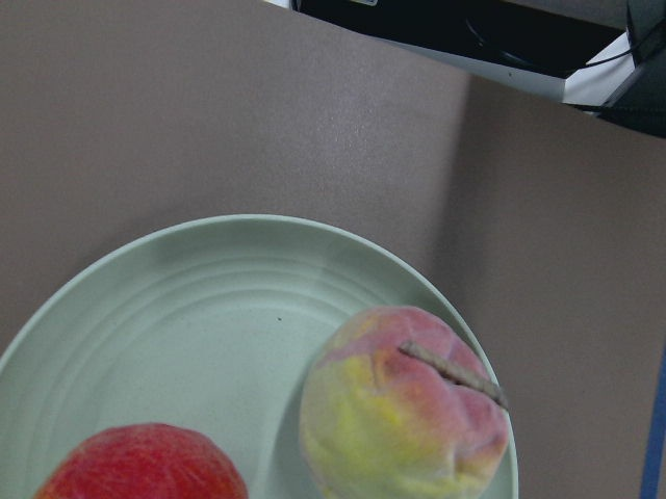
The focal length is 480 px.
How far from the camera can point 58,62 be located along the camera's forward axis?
0.780ft

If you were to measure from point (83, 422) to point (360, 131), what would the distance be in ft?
0.628

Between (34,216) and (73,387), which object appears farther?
(34,216)

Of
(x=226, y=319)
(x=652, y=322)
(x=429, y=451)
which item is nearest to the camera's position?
(x=429, y=451)

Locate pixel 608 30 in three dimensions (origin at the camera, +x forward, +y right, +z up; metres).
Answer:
(0.338, 0.194, 0.154)

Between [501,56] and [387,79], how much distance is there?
0.159m

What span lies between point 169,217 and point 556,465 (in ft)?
0.768

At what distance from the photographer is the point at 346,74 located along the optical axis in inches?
10.29

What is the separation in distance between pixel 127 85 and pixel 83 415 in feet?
0.519

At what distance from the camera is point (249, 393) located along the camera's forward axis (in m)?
0.222

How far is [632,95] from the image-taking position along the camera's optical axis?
36.2 centimetres

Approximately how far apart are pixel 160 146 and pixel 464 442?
192 mm

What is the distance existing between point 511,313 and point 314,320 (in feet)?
0.351

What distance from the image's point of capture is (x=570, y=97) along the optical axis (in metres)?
0.396

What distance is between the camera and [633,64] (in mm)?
411

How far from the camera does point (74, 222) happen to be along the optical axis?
228 mm

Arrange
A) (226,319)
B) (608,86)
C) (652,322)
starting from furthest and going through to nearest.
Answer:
(608,86) → (652,322) → (226,319)

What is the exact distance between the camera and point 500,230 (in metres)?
0.262

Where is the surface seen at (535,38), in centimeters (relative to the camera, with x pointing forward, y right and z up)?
(35.4, 14.9, 15.5)

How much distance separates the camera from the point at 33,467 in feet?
0.651

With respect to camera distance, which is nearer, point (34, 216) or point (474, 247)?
point (34, 216)

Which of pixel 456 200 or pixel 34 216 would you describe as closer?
pixel 34 216

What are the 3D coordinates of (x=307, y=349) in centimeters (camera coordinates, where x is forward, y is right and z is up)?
(22.8, -1.2, -4.8)
